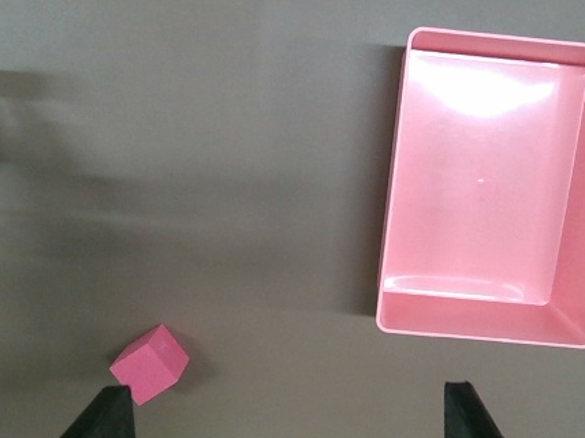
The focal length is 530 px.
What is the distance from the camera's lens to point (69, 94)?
2.124 ft

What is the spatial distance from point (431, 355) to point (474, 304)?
92 millimetres

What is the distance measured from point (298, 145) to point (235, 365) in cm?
30.2

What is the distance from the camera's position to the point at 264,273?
679 millimetres

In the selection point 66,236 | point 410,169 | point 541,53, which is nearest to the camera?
point 541,53

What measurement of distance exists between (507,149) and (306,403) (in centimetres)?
41.8

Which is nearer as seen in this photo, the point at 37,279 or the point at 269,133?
the point at 269,133

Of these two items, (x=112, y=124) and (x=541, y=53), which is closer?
(x=541, y=53)

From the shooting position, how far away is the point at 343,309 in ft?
2.233

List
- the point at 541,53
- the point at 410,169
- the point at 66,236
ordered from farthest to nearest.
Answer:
the point at 66,236 > the point at 410,169 > the point at 541,53

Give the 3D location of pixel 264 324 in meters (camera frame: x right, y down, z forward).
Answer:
(-0.035, 0.136, 0.694)

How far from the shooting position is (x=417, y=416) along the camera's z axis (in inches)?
27.79

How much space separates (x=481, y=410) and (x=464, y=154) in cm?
53.6

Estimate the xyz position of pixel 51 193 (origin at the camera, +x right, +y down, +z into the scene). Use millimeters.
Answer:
(-301, -33, 676)

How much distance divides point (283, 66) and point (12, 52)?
1.064 ft

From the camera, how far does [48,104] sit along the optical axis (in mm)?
652

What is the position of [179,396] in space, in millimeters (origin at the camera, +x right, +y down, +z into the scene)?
(-150, 237, 726)

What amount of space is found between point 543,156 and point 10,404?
0.771m

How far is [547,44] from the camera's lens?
51.8 centimetres

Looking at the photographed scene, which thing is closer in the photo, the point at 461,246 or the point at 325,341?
the point at 461,246

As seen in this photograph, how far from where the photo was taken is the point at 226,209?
66.4 cm

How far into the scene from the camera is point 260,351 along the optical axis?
702 millimetres

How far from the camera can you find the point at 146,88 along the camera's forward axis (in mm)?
638
